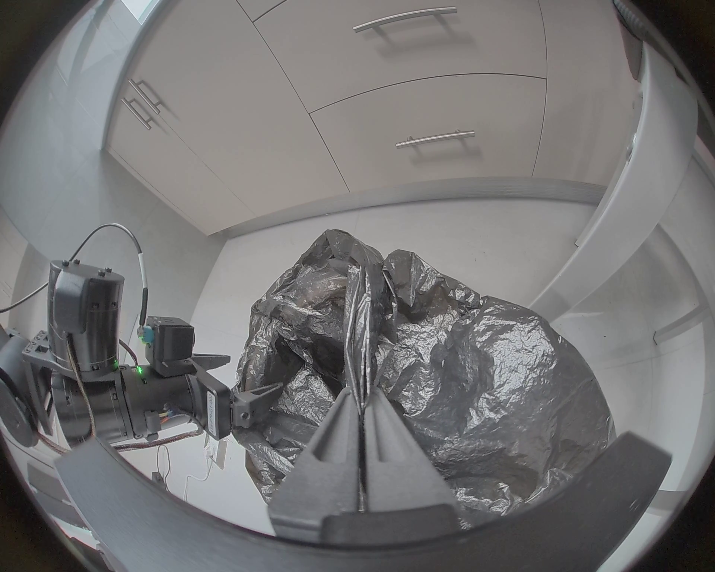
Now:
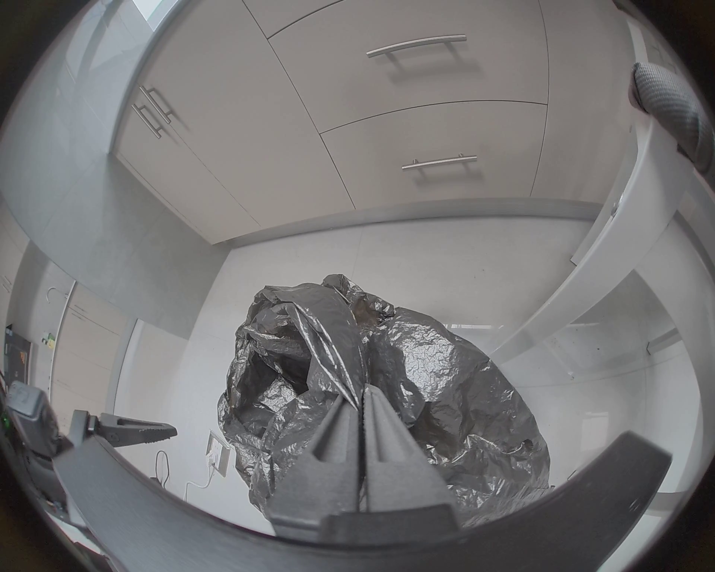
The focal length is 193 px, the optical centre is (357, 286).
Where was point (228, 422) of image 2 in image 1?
moved
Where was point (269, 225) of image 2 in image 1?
[262, 213]
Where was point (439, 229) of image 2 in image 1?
[438, 211]
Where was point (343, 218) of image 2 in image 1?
[338, 203]
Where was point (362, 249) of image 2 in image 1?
[358, 234]
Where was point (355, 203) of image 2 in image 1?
[349, 186]
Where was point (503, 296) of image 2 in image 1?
[506, 279]
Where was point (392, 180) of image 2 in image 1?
[386, 160]
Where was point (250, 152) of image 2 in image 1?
[239, 137]
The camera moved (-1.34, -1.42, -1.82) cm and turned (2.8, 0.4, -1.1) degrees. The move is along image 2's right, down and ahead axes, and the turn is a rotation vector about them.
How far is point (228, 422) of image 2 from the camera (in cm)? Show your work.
Same point in image 1: it moved, so can't triangulate
Estimated depth ≈ 16.3 cm
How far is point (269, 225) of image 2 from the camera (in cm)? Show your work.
Same point in image 1: (262, 213)
Lens distortion: too large to triangulate
Estimated depth ≈ 64.0 cm
